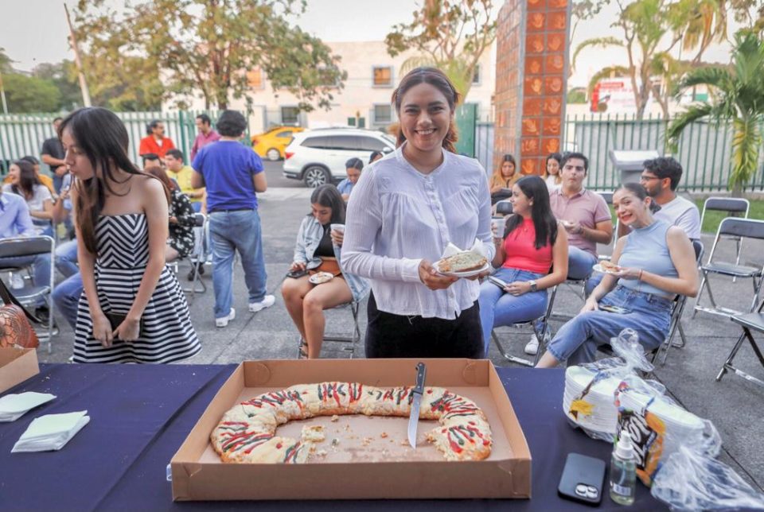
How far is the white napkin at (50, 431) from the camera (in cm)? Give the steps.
Opposite edges: (10, 451), (90, 417)
True size across the line of sight ≈ 24.0 cm
Size in the image = √((90 − 10)² + (451 − 417)²) = 87 px
Focal length ≈ 510 px
Depth = focal length × true size / size in the image = 510 × 24.0 / 87 = 140.7 cm
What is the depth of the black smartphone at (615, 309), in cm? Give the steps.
Opposite edges: (598, 306), (628, 312)
True size across the line of sight ≈ 19.7 cm
Size in the image = √((628 − 598)² + (312 − 306)²) = 31 px
Depth = focal length × true size / size in the image = 510 × 19.7 / 31 = 324.1 cm
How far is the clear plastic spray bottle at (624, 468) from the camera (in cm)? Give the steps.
Opposite edges: (626, 430), (620, 505)
True size across the line of sight ≈ 16.8 cm
Size in the image = √((626 − 620)² + (505 − 430)²) = 75 px
Depth = focal length × true size / size in the image = 510 × 16.8 / 75 = 114.2 cm
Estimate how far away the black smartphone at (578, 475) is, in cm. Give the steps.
Opposite edges: (589, 456), (577, 501)
True size across the line of sight ≈ 11.1 cm
Size in the image = √((589 − 577)² + (501 − 456)²) = 47 px
Depth = focal length × true size / size in the image = 510 × 11.1 / 47 = 120.4 cm
